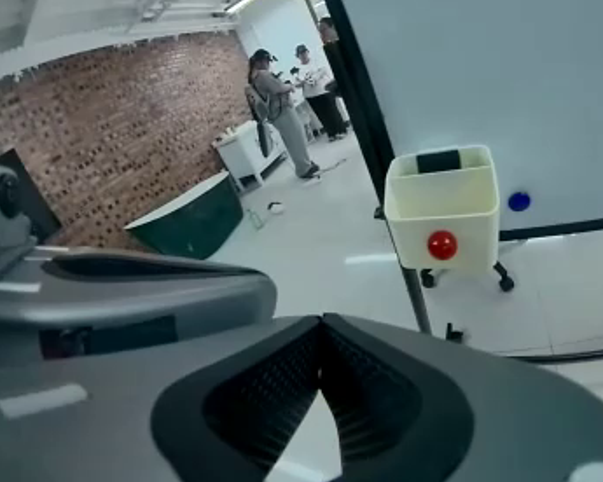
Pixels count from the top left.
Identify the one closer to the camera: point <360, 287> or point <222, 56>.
point <360, 287>
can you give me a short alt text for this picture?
gripper view of a room with a whiteboard and people
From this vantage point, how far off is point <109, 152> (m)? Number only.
2.53
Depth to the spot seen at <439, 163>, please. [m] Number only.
0.28
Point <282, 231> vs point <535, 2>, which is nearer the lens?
point <535, 2>
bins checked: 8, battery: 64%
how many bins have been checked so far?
8 bins have been checked so far.
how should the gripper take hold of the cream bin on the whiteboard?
grip it gently by one of its thin upper walls and keep it upright so nothing inside spills out.
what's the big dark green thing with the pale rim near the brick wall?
it looks like a bathtub.
